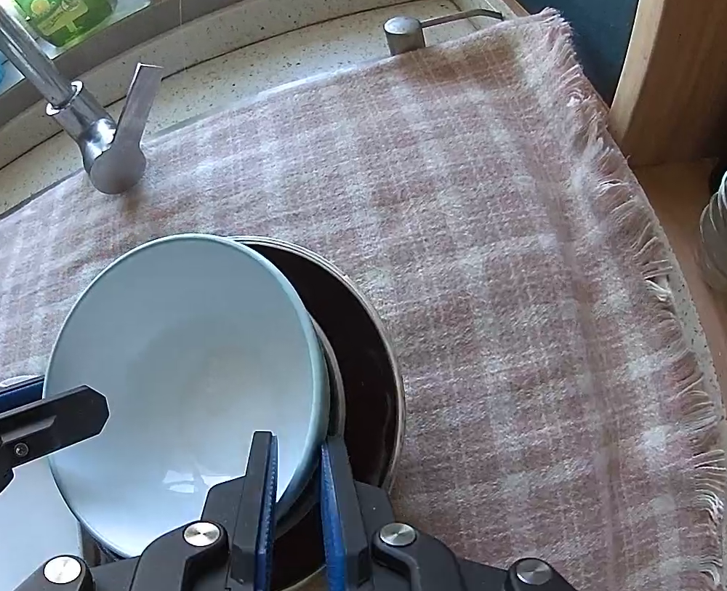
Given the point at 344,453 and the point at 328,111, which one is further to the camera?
the point at 328,111

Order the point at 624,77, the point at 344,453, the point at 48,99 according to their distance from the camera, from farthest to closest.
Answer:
1. the point at 48,99
2. the point at 624,77
3. the point at 344,453

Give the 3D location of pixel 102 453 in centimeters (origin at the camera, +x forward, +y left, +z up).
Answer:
(14.0, 9.7, -5.9)

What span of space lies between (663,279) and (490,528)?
0.154 m

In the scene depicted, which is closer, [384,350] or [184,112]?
[384,350]

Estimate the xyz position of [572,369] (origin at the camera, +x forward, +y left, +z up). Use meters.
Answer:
(0.207, -0.107, -0.035)

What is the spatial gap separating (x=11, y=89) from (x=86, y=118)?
0.218 m

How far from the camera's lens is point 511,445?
197 millimetres

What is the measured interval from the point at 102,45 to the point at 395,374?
44.9 centimetres

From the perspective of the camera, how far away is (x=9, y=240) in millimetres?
314

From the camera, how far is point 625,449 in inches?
7.70

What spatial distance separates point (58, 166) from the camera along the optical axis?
38.8 centimetres

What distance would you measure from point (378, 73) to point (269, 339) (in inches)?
9.61

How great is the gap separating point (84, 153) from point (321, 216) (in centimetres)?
18.7

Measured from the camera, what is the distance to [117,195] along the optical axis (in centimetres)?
30.2

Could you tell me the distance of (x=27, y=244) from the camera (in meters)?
0.304

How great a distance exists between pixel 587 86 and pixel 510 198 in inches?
3.48

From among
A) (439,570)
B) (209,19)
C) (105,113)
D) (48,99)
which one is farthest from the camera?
(209,19)

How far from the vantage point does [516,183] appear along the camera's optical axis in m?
0.251

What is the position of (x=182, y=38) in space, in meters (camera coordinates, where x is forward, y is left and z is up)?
(0.372, 0.170, 0.265)

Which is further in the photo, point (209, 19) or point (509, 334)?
point (209, 19)

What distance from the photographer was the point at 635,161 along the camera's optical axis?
0.809 ft

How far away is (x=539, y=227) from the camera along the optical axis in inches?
9.37
